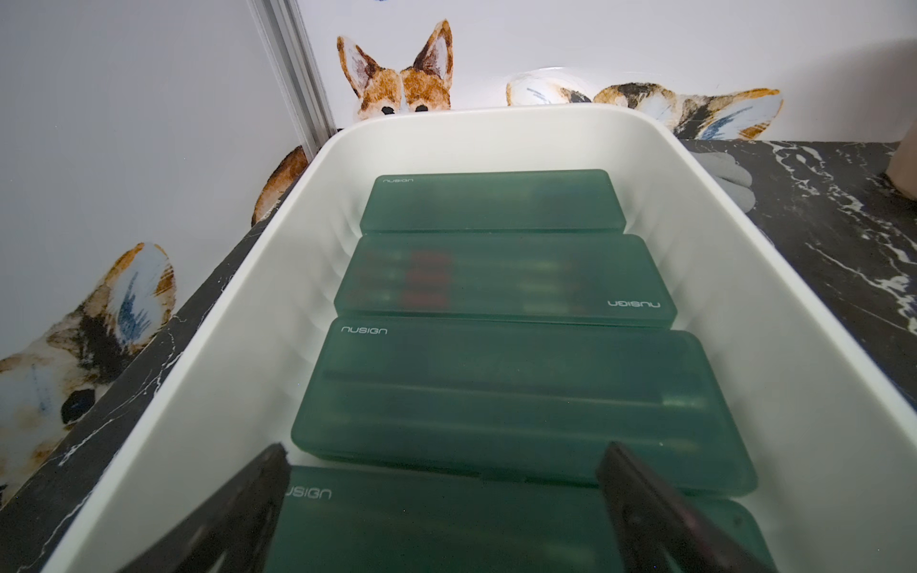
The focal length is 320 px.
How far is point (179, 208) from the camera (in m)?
0.297
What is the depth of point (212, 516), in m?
0.070
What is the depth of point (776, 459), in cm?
12.4
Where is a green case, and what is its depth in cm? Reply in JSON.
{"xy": [539, 277], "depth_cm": 19.6}
